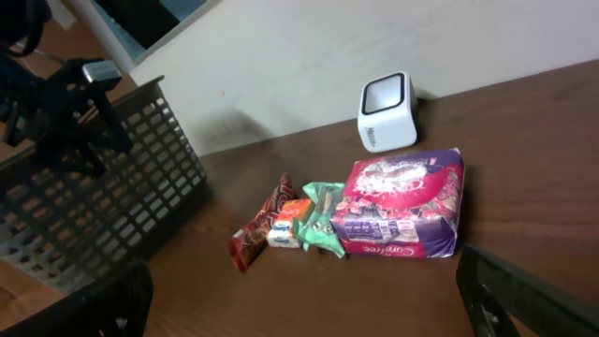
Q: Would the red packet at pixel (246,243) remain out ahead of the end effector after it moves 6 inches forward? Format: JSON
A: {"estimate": true}
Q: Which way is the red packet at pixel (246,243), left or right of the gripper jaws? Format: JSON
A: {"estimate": "left"}
